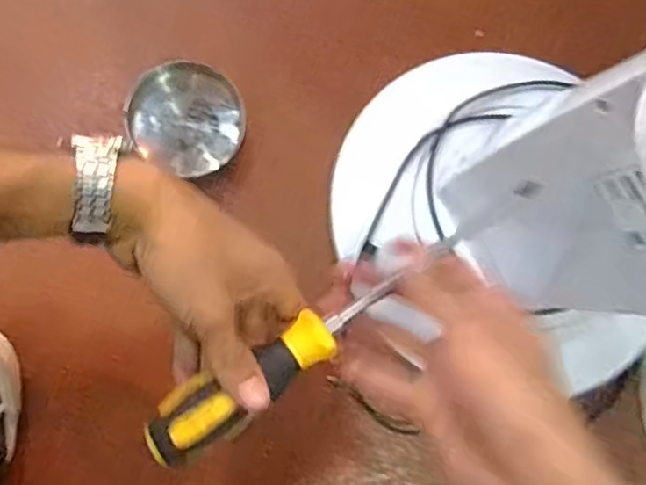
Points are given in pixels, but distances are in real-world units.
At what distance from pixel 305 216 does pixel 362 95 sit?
0.536 feet

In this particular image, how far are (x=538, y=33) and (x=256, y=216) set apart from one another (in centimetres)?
38.0

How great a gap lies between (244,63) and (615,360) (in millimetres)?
467

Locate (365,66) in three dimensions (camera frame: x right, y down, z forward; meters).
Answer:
(0.047, -0.201, 0.697)

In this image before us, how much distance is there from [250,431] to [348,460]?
0.311 ft

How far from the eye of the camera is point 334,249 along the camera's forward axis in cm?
63.2

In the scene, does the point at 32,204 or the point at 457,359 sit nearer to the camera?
the point at 32,204

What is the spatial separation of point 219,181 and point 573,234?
0.301 m

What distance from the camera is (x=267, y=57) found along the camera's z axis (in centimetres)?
66.5

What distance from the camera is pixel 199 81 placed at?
2.008ft

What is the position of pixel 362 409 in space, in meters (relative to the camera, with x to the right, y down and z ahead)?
(0.031, 0.157, 0.643)

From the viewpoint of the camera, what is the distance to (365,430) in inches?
25.30

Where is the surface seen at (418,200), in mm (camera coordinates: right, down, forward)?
(87, -43, 622)

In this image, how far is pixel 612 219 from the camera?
1.546ft

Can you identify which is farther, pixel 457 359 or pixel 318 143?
pixel 318 143

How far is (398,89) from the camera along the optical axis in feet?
2.138

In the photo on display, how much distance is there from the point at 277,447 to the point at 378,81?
1.302 feet

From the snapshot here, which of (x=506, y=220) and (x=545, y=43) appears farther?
(x=545, y=43)

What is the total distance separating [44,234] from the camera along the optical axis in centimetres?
27.0

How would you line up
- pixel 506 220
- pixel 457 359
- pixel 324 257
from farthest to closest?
pixel 324 257 → pixel 506 220 → pixel 457 359

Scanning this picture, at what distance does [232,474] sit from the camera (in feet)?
2.050

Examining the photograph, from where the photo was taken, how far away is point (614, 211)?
18.31 inches

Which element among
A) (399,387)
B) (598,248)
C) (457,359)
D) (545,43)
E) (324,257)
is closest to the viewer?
(457,359)
